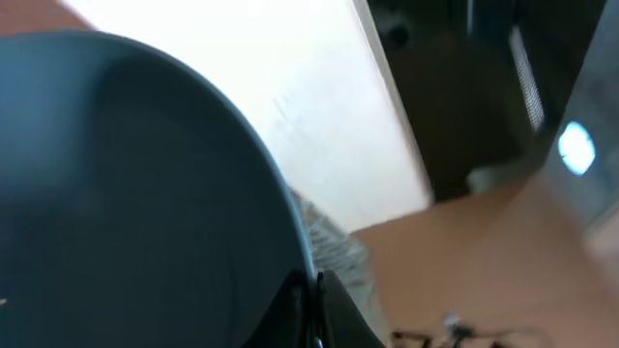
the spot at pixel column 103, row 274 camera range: 156 mm.
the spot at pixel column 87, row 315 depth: 156 mm.
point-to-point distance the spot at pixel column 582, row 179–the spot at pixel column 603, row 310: 397 mm.
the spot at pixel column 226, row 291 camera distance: 143 mm.
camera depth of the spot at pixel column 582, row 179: 1001 mm.
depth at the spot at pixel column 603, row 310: 926 mm.
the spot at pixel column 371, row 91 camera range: 669 mm.
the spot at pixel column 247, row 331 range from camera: 138 mm.
